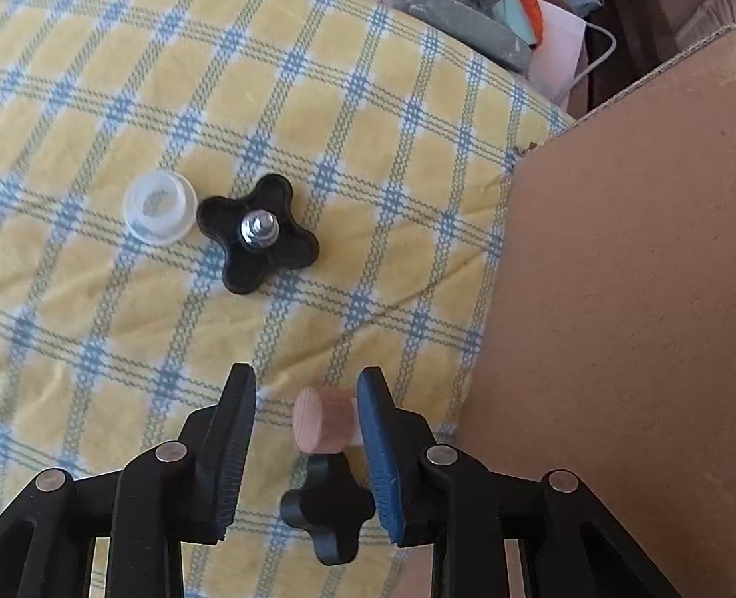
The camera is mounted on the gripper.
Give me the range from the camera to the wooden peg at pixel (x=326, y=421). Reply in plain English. In camera coordinates, the wooden peg at pixel (x=326, y=421) has a depth of 5.0 inches.
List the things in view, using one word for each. knobs, cap, peg, tablecloth, cardboard, gripper
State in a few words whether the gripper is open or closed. The gripper is open
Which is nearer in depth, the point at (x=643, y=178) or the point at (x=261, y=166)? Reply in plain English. Of the point at (x=643, y=178) and the point at (x=261, y=166), nearest the camera position is the point at (x=643, y=178).
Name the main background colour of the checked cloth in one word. Yellow
